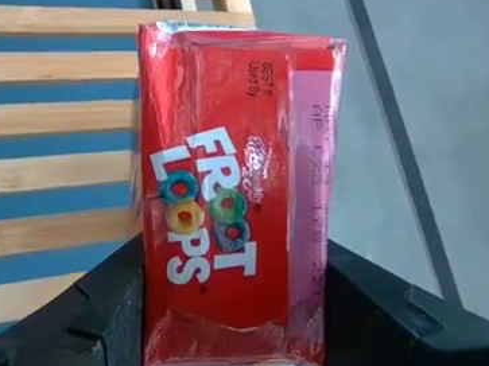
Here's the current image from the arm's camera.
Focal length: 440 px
**Question:** Determine the physical width of the red cereal box @ [240, 86].
1) 36 mm 2) 17 mm
**Answer:** 1) 36 mm

**Question:** Give the depth of the red cereal box @ [240, 86] relative to the camera.
1) 28 mm 2) 139 mm 3) 48 mm 4) 82 mm
**Answer:** 4) 82 mm

**Question:** Please, the length of the red cereal box @ [240, 86]?
1) 128 mm 2) 64 mm
**Answer:** 2) 64 mm

